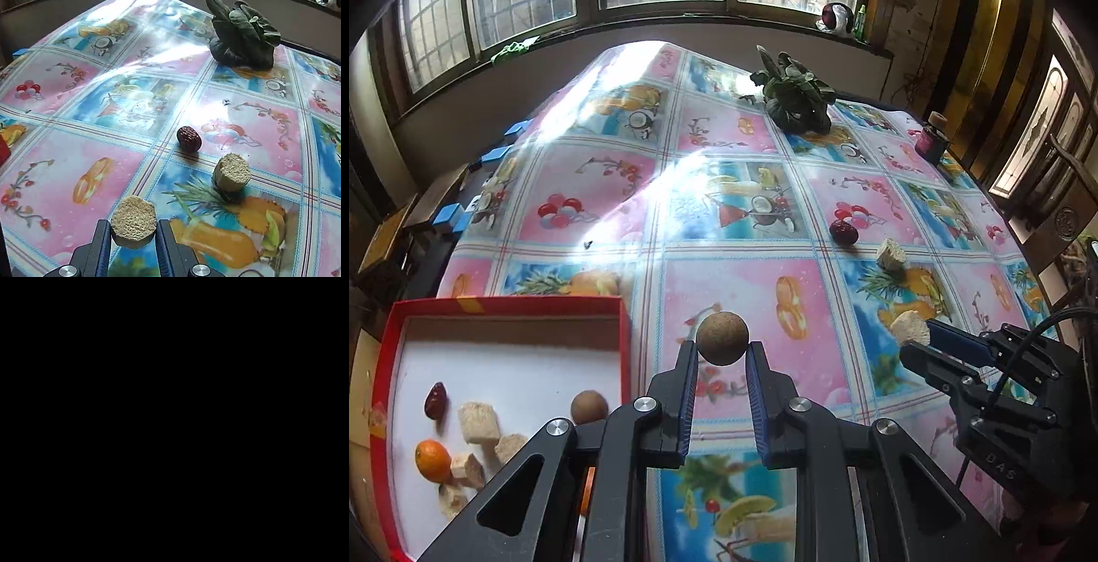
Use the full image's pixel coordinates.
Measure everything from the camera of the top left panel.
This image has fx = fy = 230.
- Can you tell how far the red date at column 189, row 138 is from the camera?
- about 0.210 metres
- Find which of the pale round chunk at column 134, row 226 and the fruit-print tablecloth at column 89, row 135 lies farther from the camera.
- the fruit-print tablecloth
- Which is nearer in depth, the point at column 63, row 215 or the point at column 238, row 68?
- the point at column 63, row 215
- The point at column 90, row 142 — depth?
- about 0.231 metres
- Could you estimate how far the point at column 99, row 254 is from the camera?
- about 0.080 metres
